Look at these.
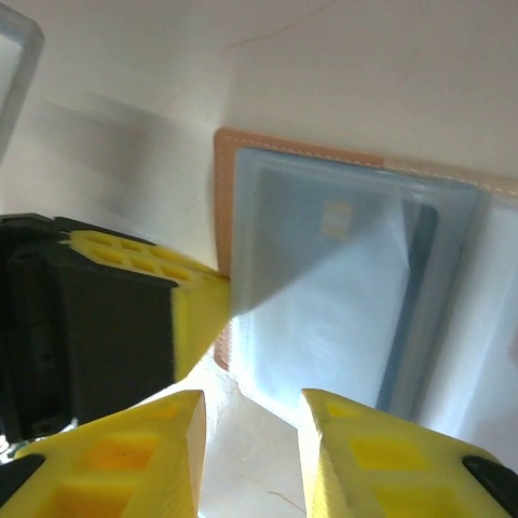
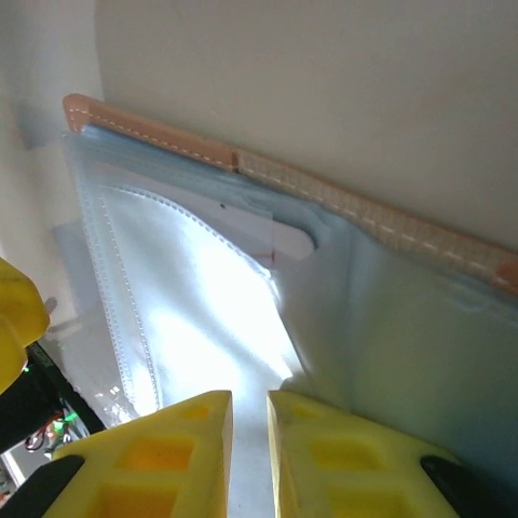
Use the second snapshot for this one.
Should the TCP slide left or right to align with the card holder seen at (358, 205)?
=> Right
